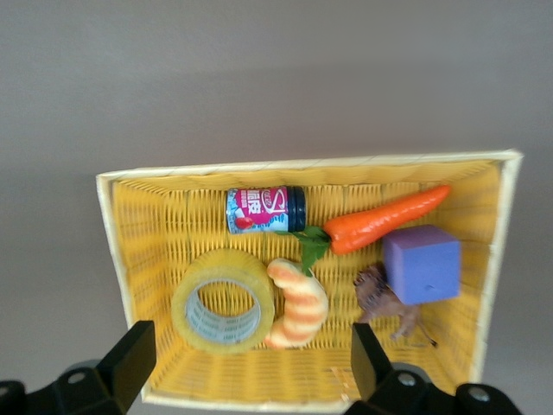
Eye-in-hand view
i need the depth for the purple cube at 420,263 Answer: 33.6cm.
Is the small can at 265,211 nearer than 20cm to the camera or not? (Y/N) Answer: N.
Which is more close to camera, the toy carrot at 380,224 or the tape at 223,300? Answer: The toy carrot.
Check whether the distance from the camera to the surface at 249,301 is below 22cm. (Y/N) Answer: N.
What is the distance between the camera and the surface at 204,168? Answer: 30.0cm.
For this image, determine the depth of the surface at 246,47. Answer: 33.5cm.
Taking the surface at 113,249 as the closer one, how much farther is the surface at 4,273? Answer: 7.7cm.
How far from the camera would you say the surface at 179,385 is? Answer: 40.6cm.
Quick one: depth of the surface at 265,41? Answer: 33.3cm.
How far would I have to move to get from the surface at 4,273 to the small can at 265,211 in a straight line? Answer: 34.2cm.
